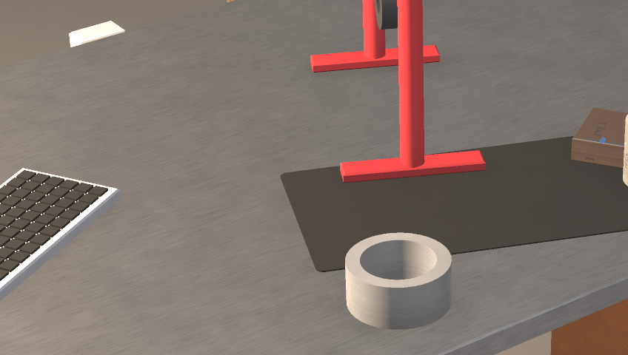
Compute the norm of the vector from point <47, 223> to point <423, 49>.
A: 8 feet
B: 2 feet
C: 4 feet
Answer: B
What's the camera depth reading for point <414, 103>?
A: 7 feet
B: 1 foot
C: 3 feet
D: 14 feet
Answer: A
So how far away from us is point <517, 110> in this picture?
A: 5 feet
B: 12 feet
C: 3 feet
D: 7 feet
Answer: D
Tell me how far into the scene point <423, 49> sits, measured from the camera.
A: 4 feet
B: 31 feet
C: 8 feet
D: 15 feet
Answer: C
